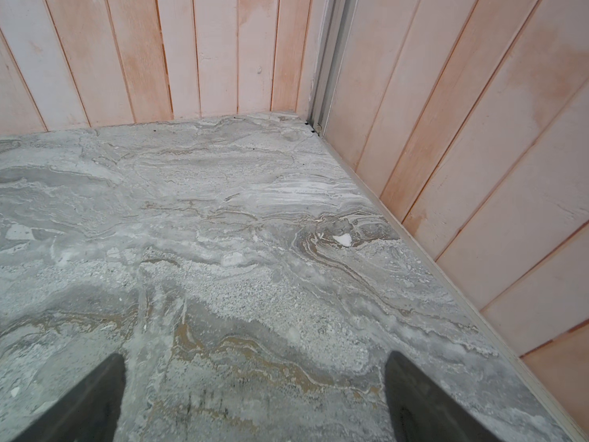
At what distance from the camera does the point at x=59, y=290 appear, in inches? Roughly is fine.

Roughly 9 in.

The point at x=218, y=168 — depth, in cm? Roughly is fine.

Roughly 37 cm.

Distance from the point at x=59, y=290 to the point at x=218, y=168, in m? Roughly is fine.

Roughly 0.23 m.

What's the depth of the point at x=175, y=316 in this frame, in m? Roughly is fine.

Roughly 0.23 m.

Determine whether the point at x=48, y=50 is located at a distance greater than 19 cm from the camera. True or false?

True.

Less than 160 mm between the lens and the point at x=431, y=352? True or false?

False.

